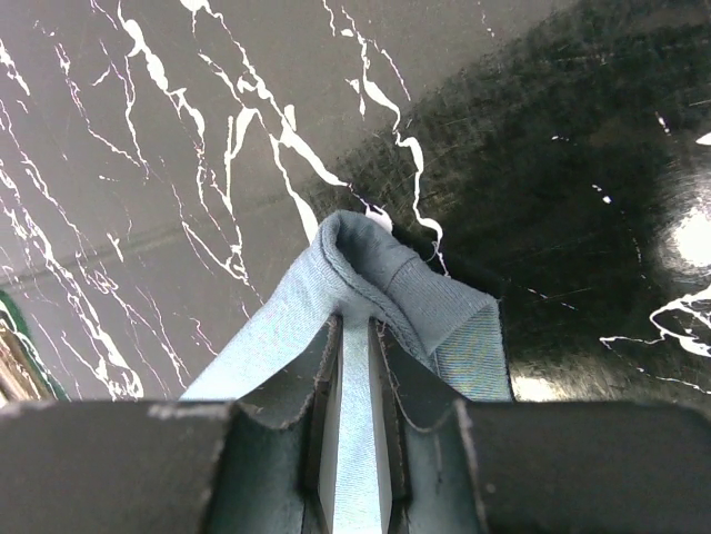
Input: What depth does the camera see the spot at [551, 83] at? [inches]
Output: 4
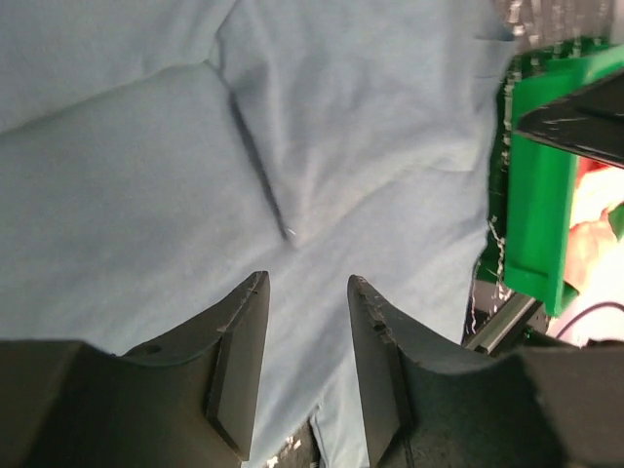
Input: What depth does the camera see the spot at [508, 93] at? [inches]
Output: 13
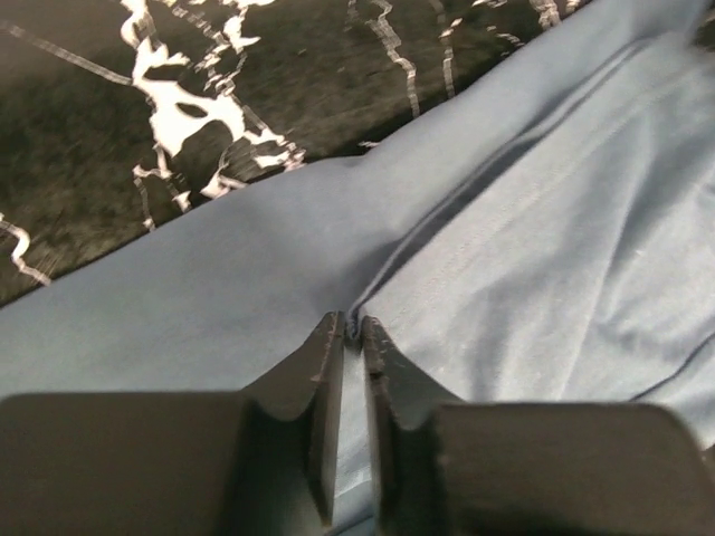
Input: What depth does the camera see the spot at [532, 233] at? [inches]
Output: 7
